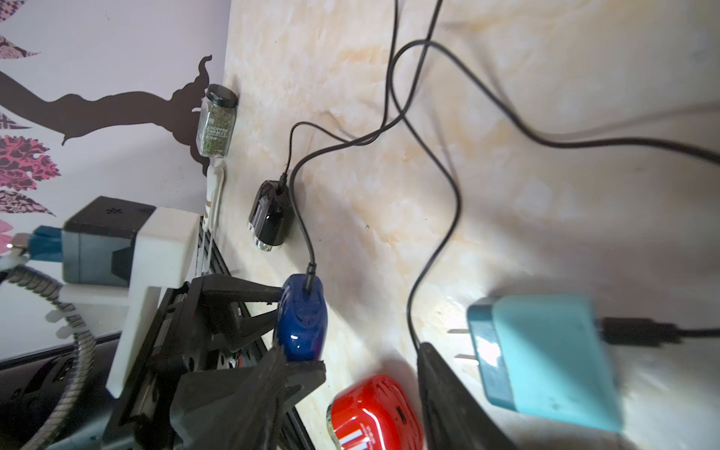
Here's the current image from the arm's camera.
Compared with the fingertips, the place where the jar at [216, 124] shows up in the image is higher.
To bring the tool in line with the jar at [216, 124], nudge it left.
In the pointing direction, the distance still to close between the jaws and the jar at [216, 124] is 36.3 cm.
